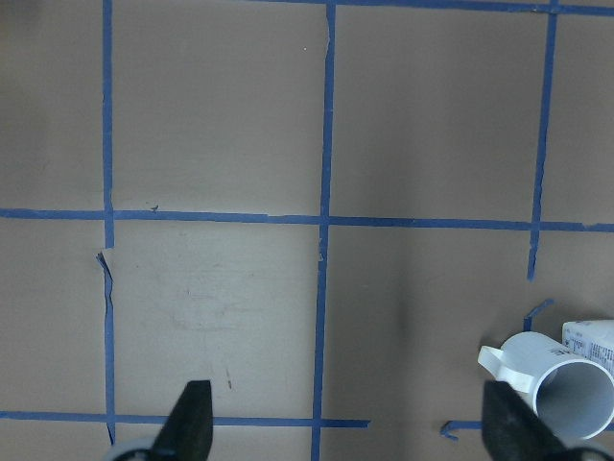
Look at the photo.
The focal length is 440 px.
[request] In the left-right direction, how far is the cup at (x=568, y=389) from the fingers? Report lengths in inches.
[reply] Right 10.6 inches.
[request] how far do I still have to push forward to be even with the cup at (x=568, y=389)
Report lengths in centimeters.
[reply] 31.5 centimeters.
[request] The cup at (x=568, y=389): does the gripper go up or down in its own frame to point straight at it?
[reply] Down.
